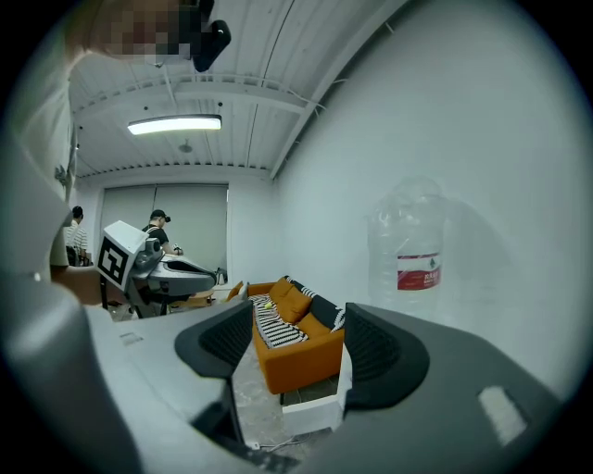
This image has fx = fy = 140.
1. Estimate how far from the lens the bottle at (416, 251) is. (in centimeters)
~32.9 cm
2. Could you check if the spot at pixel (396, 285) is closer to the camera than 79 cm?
yes
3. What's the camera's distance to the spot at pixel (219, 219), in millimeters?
~2902 mm
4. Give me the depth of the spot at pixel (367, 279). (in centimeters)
~87.1 cm
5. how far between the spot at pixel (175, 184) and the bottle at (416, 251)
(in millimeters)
~4085 mm
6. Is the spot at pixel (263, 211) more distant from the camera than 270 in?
no
